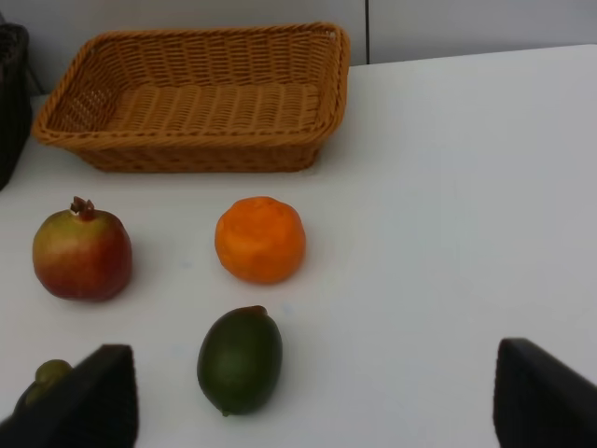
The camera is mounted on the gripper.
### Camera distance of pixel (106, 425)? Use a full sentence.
The camera's distance to pixel (106, 425) comes out to 0.104 metres.

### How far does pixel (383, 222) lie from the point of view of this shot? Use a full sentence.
The picture puts pixel (383, 222) at a depth of 0.499 metres.

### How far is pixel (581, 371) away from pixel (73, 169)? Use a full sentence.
From pixel (581, 371) to pixel (73, 169) it is 0.504 metres.

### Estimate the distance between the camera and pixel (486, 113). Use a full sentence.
Pixel (486, 113) appears at a camera distance of 0.584 metres.

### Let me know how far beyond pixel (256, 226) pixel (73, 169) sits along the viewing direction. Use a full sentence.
The camera's distance to pixel (73, 169) is greater than its distance to pixel (256, 226) by 0.159 metres.

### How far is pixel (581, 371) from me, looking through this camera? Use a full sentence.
Judging by eye, pixel (581, 371) is 0.388 metres from the camera.

